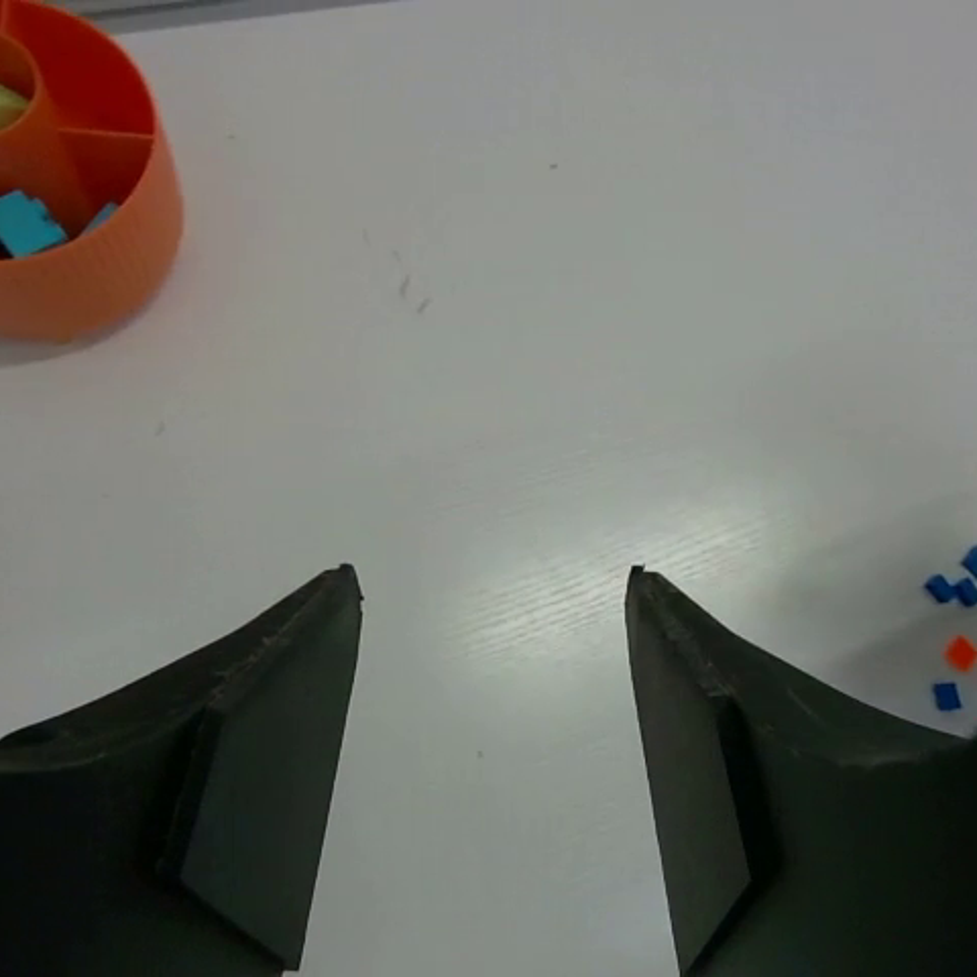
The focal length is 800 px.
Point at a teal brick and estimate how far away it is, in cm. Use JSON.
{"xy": [21, 220], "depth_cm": 35.5}
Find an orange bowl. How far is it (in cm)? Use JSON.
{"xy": [70, 285], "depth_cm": 37.8}
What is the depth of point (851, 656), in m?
0.474
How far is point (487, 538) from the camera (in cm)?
45.1
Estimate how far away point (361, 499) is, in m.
0.444
